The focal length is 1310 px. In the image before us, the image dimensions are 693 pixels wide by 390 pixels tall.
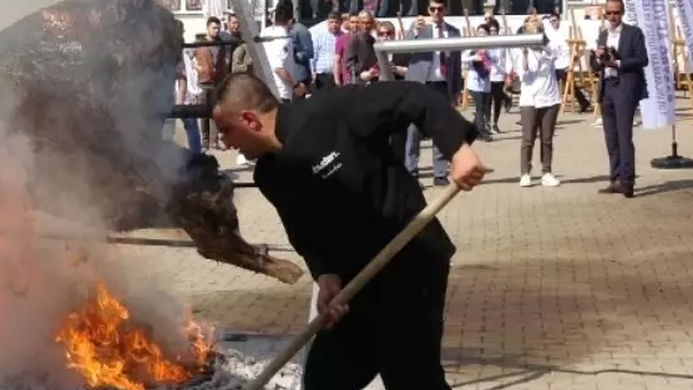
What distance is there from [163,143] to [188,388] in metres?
1.18

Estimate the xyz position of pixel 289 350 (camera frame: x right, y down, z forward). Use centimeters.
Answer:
(-20, 55, 464)

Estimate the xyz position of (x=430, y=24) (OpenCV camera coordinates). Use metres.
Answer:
(1.15, -2.36, 18.23)

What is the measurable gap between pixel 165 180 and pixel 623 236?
683 cm

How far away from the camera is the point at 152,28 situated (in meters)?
5.68

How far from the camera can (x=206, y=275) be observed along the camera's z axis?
10.1m

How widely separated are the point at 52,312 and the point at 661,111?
12740 millimetres

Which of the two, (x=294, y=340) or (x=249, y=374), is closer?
(x=294, y=340)

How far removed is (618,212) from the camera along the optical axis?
13.2 metres

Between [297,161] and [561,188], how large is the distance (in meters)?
10.8

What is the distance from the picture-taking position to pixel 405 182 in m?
4.70

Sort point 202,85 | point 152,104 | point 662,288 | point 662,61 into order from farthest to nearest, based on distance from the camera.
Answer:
1. point 662,61
2. point 202,85
3. point 662,288
4. point 152,104

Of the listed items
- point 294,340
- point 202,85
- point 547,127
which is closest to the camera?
point 294,340

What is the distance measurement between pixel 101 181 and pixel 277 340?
6.31ft

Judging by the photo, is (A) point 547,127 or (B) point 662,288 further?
(A) point 547,127

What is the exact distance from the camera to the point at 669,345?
7605mm

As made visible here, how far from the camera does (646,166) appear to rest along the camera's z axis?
1719cm

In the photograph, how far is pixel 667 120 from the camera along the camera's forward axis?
57.2ft

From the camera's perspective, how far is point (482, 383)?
6.69m

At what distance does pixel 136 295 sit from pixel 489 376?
185cm

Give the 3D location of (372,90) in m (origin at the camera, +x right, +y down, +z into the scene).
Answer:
(0.09, -0.36, 4.57)

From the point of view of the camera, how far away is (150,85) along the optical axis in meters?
5.71

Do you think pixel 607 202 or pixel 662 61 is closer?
pixel 607 202
